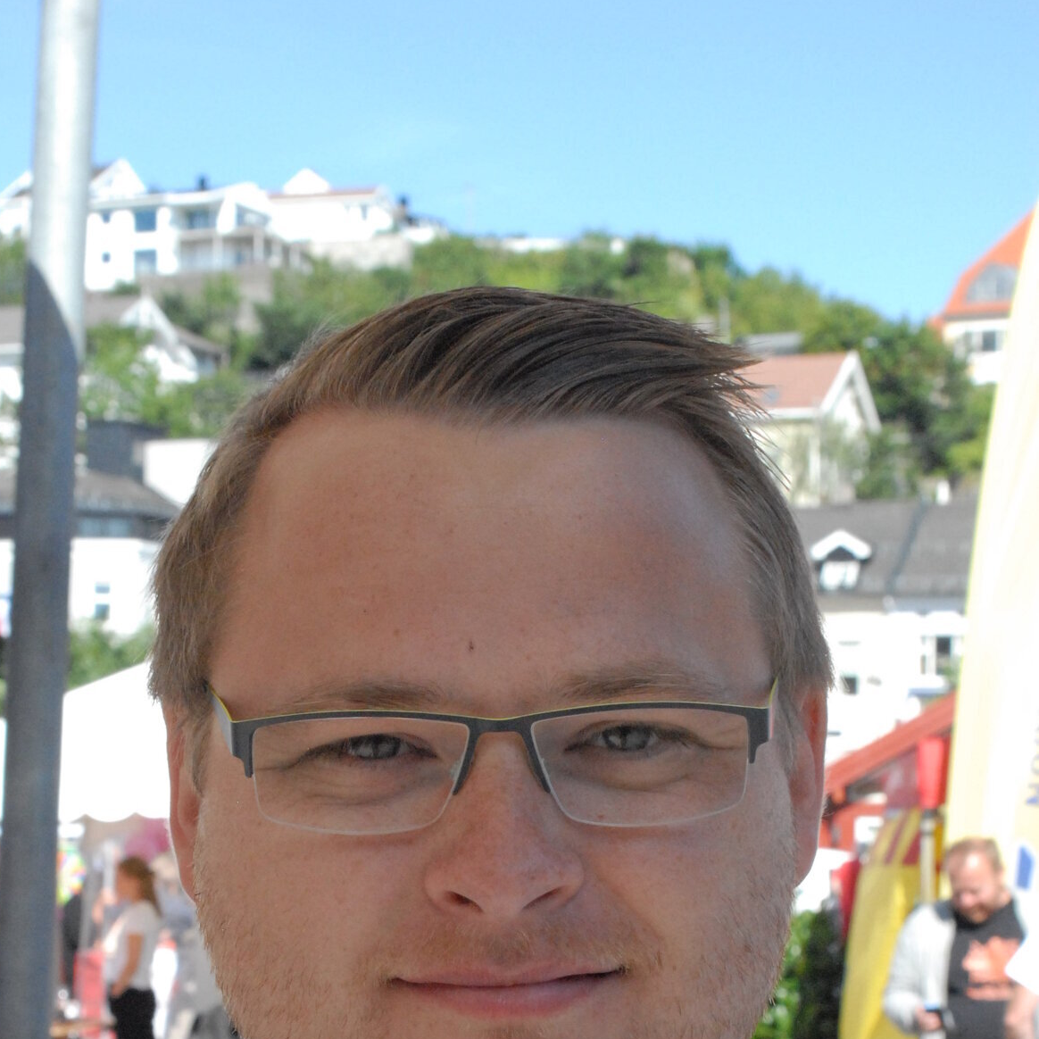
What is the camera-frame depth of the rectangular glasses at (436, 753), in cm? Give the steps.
Opposite edges: (222, 732), (771, 735)
Actual size parallel to the image plane: about 15.0 cm
Size in pixels = sqrt((771 - 222)^2 + (735 - 732)^2) = 549 px
Focal length: about 2980 px
Depth = focal length * actual size / size in pixels = 2980 * 15.0 / 549 = 81.4 cm
